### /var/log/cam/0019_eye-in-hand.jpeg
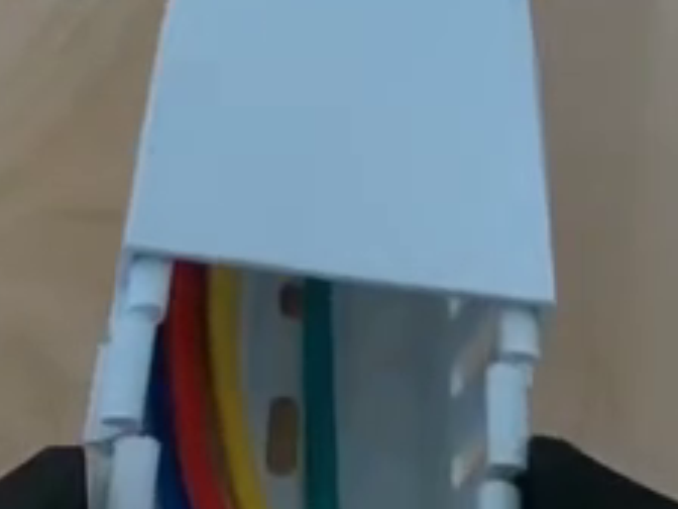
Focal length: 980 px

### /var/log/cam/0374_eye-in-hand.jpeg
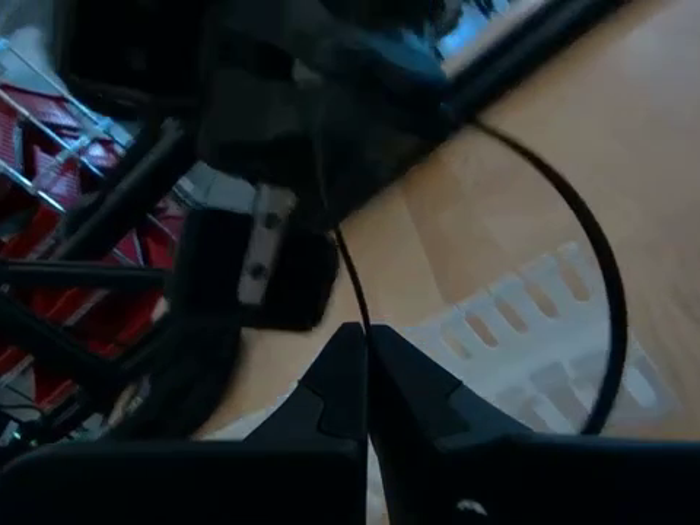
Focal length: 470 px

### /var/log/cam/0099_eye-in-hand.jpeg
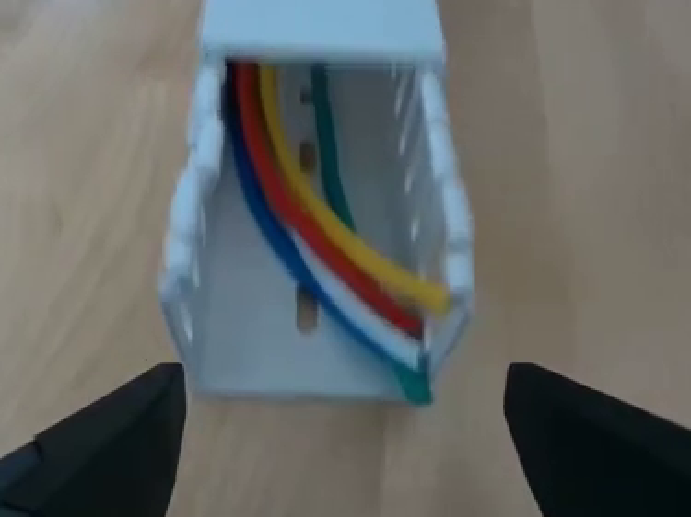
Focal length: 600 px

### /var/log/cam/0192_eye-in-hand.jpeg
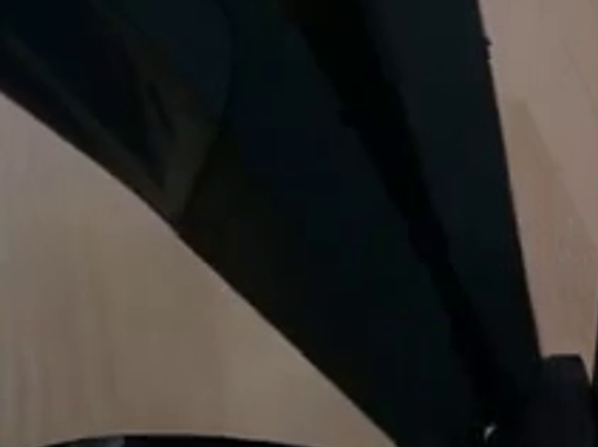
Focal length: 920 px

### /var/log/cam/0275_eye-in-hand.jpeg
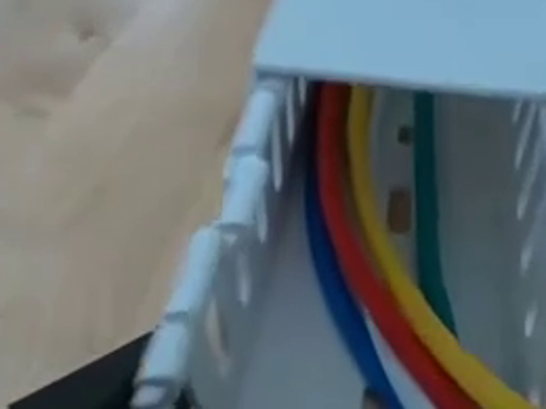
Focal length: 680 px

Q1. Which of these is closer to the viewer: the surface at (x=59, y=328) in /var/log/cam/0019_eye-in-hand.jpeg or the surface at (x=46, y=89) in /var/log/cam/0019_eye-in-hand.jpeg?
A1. The surface at (x=59, y=328) in /var/log/cam/0019_eye-in-hand.jpeg

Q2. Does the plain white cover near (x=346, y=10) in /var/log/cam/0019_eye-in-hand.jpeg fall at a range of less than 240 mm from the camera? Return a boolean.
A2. True

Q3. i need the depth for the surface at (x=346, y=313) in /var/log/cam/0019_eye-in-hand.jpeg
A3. 127 mm

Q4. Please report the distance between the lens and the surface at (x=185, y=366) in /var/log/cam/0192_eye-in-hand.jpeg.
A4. 176 mm

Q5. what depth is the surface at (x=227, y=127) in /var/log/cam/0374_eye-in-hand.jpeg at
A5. 152 mm

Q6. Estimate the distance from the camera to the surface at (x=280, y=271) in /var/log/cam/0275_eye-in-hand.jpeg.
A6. 135 mm

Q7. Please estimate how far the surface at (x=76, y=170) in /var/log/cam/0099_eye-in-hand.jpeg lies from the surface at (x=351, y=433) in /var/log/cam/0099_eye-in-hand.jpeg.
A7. 104 mm

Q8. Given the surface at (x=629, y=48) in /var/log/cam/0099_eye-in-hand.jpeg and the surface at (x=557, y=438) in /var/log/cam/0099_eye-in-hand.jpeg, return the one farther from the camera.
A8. The surface at (x=629, y=48) in /var/log/cam/0099_eye-in-hand.jpeg

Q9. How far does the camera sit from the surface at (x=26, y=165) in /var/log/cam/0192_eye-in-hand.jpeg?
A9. 205 mm

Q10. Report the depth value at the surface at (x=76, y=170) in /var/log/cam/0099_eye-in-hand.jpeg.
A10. 161 mm

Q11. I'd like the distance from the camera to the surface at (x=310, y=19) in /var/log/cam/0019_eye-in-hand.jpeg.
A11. 124 mm

